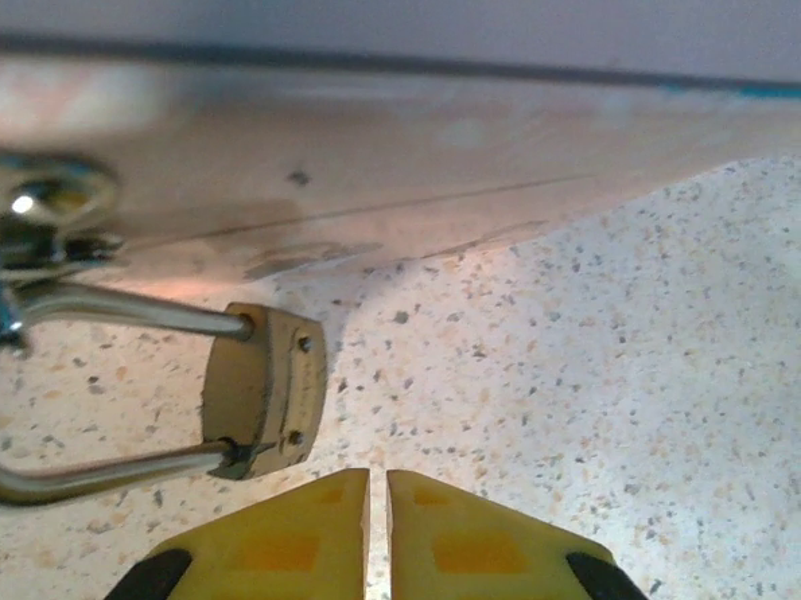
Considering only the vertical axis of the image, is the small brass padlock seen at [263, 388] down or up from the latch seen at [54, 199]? down
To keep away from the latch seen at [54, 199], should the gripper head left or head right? right
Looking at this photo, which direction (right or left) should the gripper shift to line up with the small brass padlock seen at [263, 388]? left
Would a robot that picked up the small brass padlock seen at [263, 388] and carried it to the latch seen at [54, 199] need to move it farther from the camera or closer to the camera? closer
